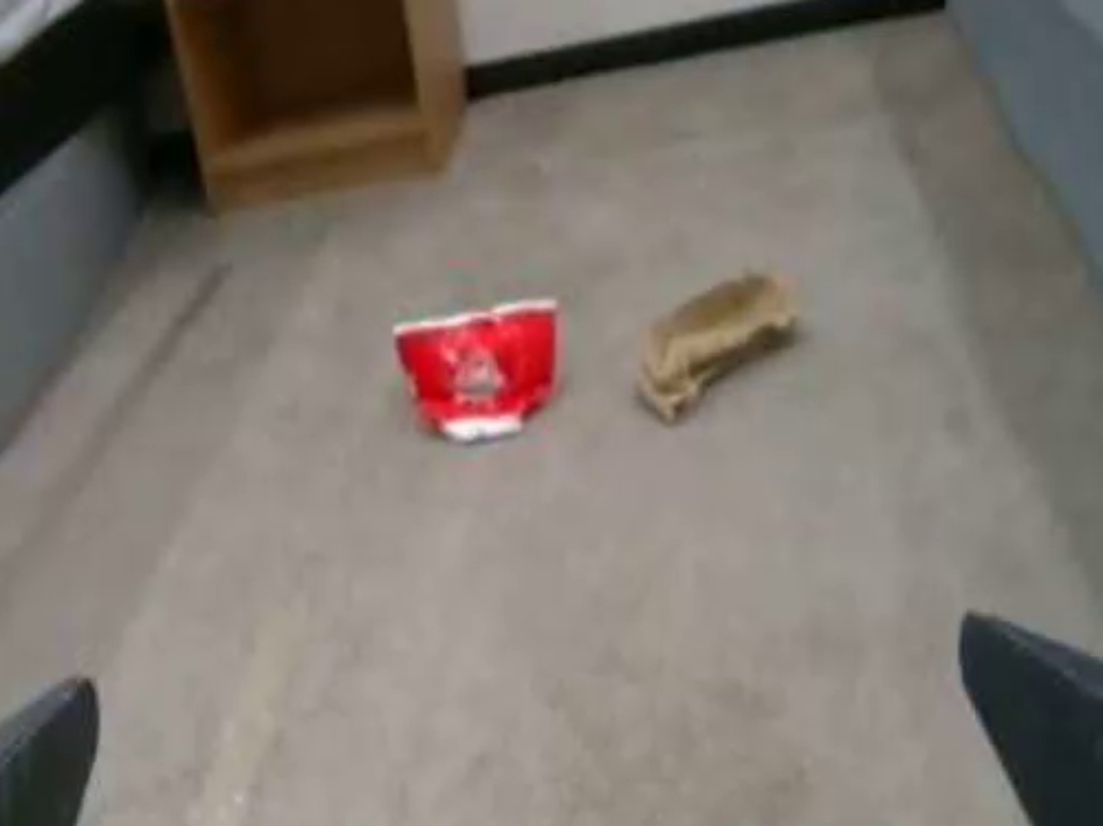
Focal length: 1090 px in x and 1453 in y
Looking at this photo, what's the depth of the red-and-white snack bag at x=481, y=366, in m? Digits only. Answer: 1.100
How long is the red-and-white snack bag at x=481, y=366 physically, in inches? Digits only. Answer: 5.8
